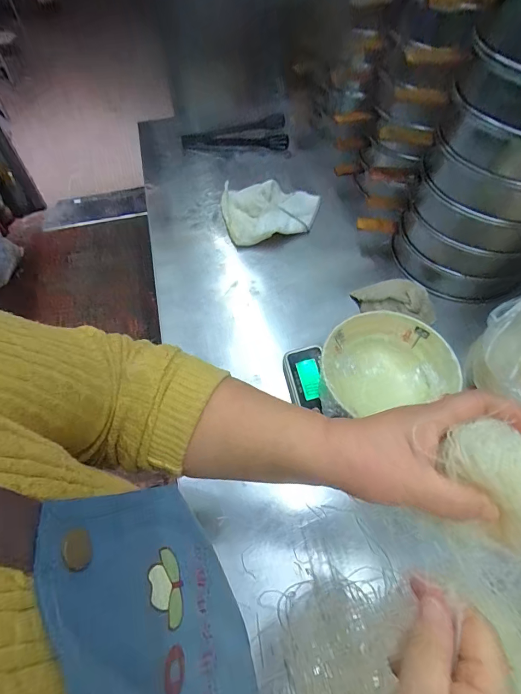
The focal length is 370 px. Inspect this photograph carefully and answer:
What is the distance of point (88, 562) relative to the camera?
0.164 m

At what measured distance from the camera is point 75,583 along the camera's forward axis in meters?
0.154

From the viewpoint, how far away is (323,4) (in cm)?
62.3

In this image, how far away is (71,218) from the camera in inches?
76.08

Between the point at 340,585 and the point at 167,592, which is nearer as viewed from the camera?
the point at 167,592

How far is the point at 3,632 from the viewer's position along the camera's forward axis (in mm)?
124

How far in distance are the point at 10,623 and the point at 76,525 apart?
1.61 inches

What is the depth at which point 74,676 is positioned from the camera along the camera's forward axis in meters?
0.140

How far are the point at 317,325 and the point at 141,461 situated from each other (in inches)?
17.21

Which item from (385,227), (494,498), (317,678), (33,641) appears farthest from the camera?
(385,227)

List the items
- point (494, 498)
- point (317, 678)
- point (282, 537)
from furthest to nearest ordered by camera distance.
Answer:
1. point (282, 537)
2. point (317, 678)
3. point (494, 498)

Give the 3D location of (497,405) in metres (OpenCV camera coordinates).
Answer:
(0.152, 0.037, 0.241)

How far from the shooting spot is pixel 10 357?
18.5 cm

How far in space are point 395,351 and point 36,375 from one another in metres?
0.469

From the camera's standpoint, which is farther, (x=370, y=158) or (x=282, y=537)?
(x=370, y=158)

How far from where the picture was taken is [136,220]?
1924 millimetres

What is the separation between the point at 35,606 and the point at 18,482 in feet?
0.151

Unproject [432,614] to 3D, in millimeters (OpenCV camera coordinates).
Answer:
(101, 157, 223)

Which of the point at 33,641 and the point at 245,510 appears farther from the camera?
the point at 245,510

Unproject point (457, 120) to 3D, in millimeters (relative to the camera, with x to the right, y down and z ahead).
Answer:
(273, -315, 507)

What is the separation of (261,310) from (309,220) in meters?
0.257

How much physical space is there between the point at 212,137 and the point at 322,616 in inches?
37.37

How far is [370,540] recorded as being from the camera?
47.9 cm
